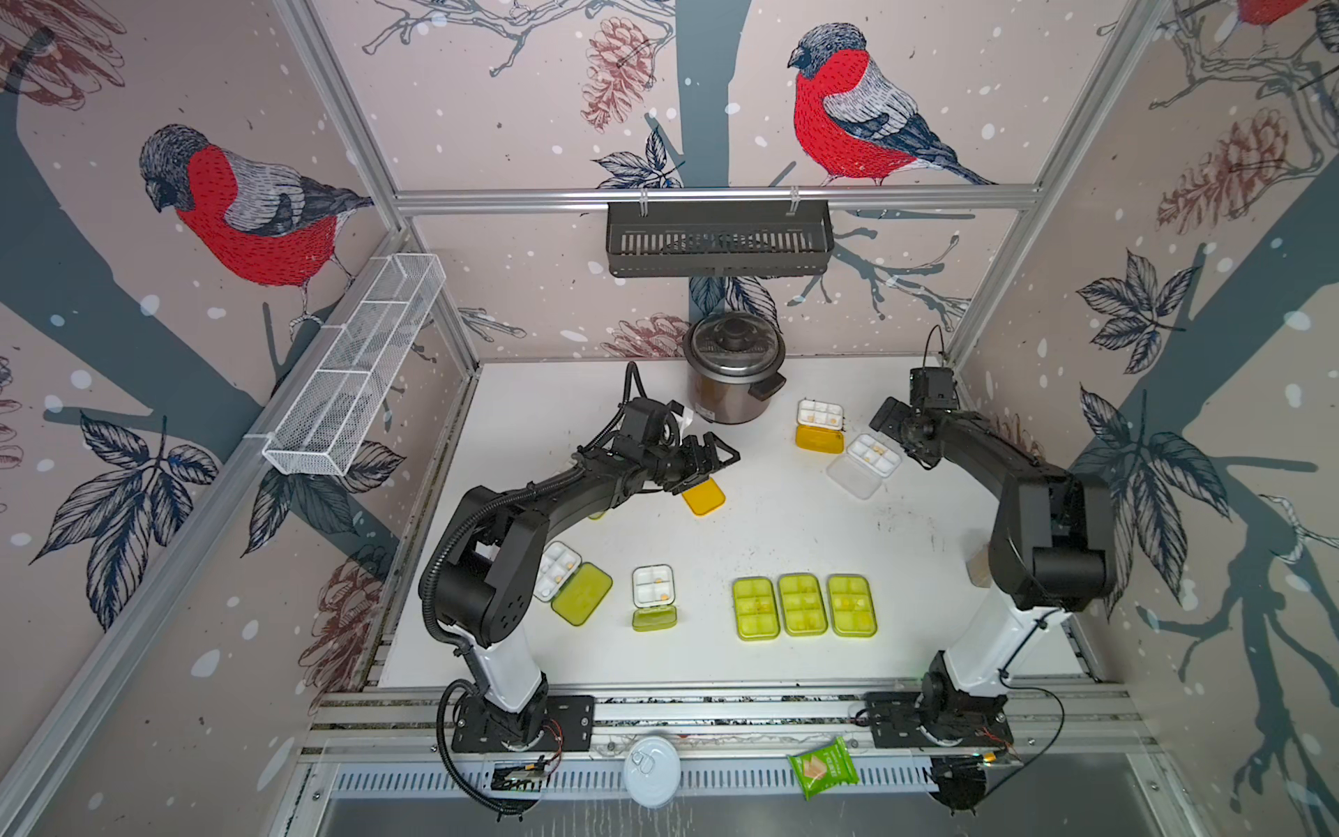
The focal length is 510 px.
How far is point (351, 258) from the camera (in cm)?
87.3
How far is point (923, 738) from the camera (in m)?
0.731
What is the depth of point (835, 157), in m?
0.922
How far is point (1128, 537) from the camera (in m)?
0.750
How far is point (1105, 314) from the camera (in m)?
0.778
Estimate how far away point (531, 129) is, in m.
0.887
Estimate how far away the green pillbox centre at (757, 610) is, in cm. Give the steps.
True size ≈ 10.4 cm
Edge pixels: (757, 577), (757, 643)
Size in the image = 643 − 577 = 66 px
Distance = focal length × true size ÷ size in the image = 510 × 10.4 ÷ 66 = 80.4 cm
